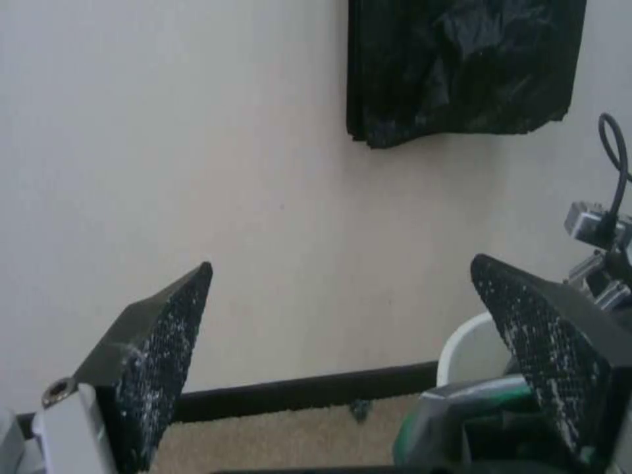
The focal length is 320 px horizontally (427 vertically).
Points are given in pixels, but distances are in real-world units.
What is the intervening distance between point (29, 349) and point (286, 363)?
0.465m

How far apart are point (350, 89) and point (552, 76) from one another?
10.23 inches

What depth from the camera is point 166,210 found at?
504mm

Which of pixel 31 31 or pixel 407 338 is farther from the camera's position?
pixel 407 338

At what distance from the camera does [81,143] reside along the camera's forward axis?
1.509 ft

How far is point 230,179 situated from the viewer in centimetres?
49.7

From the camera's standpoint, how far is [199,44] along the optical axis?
16.91 inches

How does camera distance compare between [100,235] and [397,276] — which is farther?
[397,276]

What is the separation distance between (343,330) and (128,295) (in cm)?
39.1

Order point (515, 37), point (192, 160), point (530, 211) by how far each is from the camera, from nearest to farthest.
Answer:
point (515, 37), point (192, 160), point (530, 211)

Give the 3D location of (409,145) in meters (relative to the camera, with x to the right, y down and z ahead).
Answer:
(0.153, -0.116, 0.518)

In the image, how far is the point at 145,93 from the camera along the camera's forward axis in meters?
0.444

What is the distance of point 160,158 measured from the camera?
47.6cm

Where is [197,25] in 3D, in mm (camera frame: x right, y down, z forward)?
(-156, -214, 422)

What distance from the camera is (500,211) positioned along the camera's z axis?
57.4cm

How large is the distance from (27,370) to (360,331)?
625mm

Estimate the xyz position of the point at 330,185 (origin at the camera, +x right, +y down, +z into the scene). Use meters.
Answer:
(0.026, -0.067, 0.526)

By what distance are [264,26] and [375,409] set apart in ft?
1.829

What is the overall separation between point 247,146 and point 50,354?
47.5 cm

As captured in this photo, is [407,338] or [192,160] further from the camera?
[407,338]

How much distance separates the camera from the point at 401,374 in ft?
2.185

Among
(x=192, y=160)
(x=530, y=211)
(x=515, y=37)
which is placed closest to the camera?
(x=515, y=37)

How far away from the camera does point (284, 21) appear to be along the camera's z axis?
0.430m
